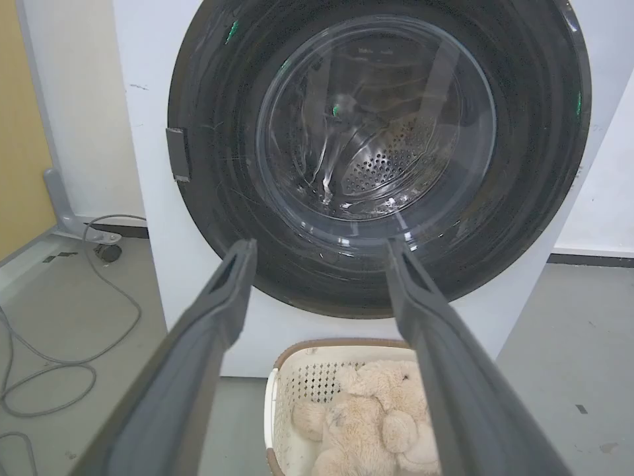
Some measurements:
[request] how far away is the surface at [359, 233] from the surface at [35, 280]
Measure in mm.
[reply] about 927mm
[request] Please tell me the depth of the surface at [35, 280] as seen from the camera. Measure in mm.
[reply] about 883mm
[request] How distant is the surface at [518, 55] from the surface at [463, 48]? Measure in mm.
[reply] about 60mm
